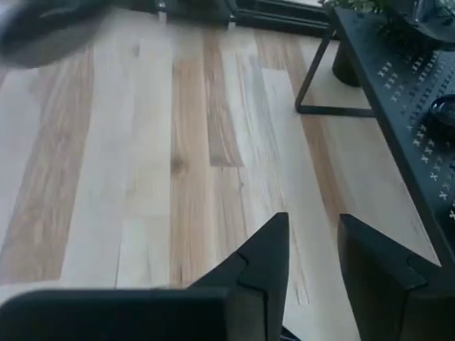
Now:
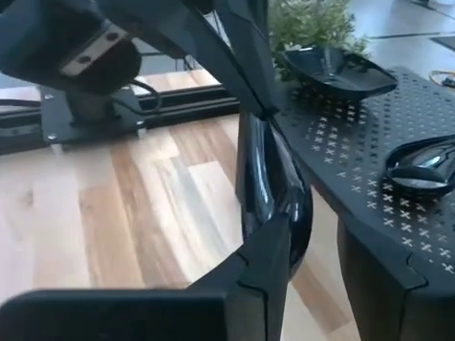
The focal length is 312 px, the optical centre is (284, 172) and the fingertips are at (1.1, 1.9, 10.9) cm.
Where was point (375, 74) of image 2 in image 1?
out of view
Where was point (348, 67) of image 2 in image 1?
[435, 17]
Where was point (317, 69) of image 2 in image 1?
[408, 9]
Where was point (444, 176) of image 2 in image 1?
out of view
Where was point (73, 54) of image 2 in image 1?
out of view
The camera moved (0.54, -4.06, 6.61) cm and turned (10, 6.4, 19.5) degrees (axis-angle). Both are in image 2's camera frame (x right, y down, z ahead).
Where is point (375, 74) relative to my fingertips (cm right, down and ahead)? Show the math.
Same point in image 1: out of view, so can't triangulate
Depth by eye ≈ 28.9 cm
Right of the camera = (x - centre x) · depth / focal length = (375 - 284) · 28.9 / 312 = 8.4 cm
Down from the camera = (y - centre y) · depth / focal length = (74 - 172) · 28.9 / 312 = -9.1 cm
From the fingertips = (right, down, depth) - fingertips = (8.4, -9.1, 28.9) - (1.1, 1.9, 10.9) = (7.3, -11.0, 18.0) cm
Is that point where the fingertips would close? no
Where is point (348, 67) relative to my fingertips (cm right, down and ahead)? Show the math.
Same point in image 1: (435, 17)
Lens distortion: small, but the point shifts too little to triangulate reliably
Depth by eye ≈ 30.5 cm
Right of the camera = (x - centre x) · depth / focal length = (348 - 284) · 30.5 / 312 = 6.3 cm
Down from the camera = (y - centre y) · depth / focal length = (67 - 172) · 30.5 / 312 = -10.3 cm
From the fingertips = (right, down, depth) - fingertips = (6.3, -10.3, 30.5) - (1.1, 1.9, 10.9) = (5.2, -12.2, 19.6) cm
Is that point where the fingertips would close? no
